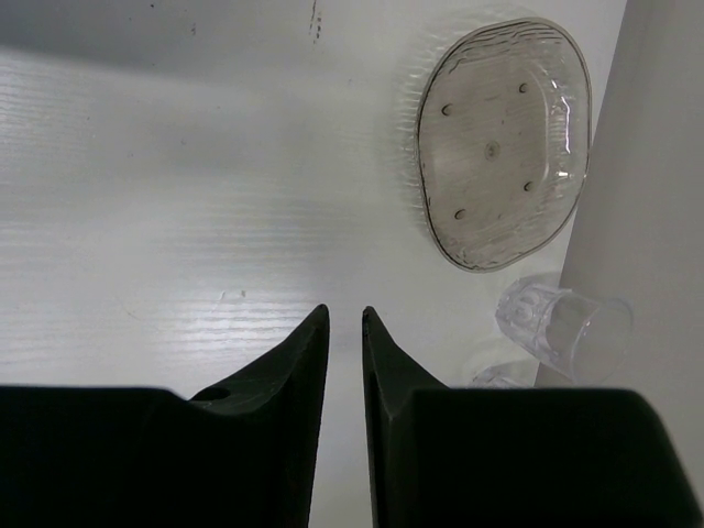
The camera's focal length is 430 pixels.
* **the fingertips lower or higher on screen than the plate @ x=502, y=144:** lower
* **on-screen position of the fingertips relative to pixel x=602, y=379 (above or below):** above
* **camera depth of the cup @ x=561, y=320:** 28.6 centimeters
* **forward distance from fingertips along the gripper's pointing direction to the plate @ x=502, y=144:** 15.8 centimeters
